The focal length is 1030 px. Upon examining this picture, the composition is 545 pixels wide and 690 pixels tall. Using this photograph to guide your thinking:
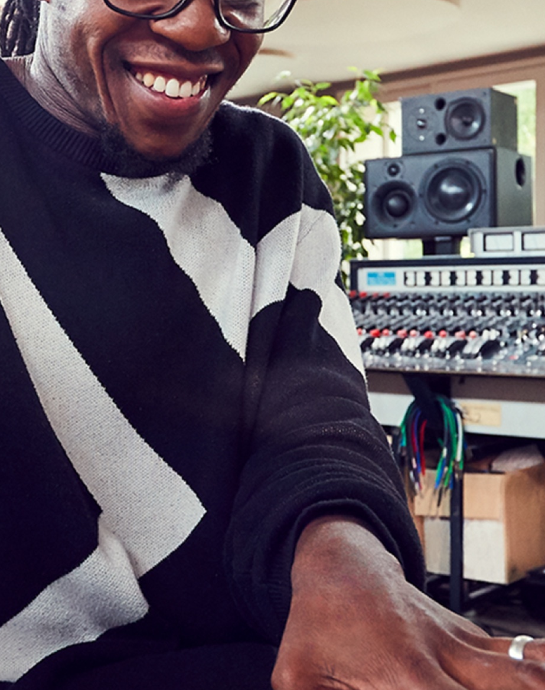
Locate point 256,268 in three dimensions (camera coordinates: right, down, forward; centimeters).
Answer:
(-1, -7, 94)

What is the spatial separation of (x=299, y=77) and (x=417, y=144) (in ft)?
16.0

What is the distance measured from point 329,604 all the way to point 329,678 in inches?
1.9

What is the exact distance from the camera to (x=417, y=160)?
3564 mm

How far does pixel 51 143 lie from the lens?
86cm

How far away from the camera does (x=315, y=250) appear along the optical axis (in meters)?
0.99

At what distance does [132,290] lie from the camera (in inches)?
33.5

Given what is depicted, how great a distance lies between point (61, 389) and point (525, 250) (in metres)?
2.60

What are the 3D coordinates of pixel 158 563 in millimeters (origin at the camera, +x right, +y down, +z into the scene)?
(-92, 175, 830)

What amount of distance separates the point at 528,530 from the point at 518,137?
1394 millimetres

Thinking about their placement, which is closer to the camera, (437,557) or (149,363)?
(149,363)

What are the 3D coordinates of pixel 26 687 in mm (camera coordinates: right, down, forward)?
(-174, 241, 731)

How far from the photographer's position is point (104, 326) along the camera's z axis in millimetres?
831

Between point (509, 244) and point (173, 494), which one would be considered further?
point (509, 244)

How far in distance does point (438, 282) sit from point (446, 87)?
506 centimetres

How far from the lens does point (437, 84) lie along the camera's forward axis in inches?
317

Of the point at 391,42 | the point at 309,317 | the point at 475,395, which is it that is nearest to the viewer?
the point at 309,317

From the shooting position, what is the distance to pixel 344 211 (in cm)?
442

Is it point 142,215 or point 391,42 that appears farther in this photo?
point 391,42

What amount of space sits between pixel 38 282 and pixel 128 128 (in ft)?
0.52

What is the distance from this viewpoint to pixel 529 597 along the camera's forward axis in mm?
3592

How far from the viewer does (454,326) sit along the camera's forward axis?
3.21 metres

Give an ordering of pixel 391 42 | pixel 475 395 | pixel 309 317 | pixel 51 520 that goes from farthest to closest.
pixel 391 42 > pixel 475 395 > pixel 309 317 > pixel 51 520
